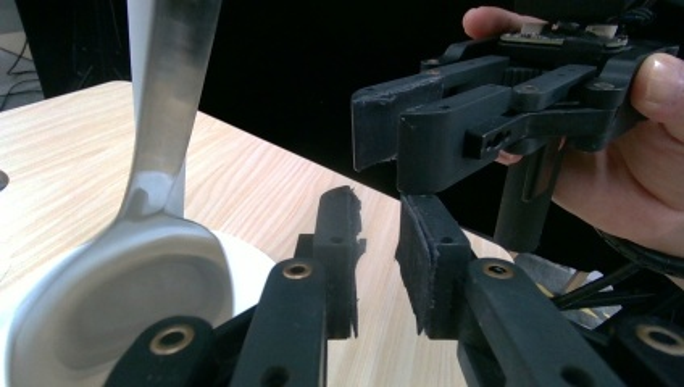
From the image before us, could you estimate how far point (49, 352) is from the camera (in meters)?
0.208

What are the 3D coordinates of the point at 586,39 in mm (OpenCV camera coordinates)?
(96, -60, 135)

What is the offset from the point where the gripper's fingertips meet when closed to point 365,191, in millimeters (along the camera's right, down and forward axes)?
(22, -9, 348)

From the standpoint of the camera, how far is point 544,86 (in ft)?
0.377

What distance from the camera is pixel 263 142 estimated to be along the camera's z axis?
1.549 feet

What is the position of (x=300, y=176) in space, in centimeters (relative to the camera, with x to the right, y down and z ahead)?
(-5.0, -2.0, 44.1)

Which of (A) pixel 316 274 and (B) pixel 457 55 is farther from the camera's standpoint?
(B) pixel 457 55

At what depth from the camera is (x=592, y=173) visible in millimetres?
173

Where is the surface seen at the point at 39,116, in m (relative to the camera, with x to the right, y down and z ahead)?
(-0.328, -0.083, 0.377)

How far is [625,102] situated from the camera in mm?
130

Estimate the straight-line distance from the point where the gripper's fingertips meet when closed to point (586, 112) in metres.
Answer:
0.077

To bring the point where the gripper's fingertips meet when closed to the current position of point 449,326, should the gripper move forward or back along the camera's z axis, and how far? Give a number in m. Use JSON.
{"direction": "back", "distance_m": 0.036}

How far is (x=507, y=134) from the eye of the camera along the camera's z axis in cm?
10.8

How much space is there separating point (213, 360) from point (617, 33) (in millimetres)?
182

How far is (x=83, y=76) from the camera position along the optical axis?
1021 mm

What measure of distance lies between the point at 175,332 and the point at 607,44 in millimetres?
167

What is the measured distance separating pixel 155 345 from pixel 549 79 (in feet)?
0.446

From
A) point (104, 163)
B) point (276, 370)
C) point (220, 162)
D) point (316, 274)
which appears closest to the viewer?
point (276, 370)

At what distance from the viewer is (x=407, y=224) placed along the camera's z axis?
0.087 meters

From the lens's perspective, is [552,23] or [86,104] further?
[86,104]

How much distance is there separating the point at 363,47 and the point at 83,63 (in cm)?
82.8

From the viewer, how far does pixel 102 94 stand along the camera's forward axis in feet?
1.452

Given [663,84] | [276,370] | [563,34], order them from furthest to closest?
[563,34] → [663,84] → [276,370]

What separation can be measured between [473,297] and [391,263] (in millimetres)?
311

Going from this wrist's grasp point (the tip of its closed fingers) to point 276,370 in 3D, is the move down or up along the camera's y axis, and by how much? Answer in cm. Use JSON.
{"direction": "down", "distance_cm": 1.9}

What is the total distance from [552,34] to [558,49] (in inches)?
0.48

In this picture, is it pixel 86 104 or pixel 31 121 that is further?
pixel 86 104
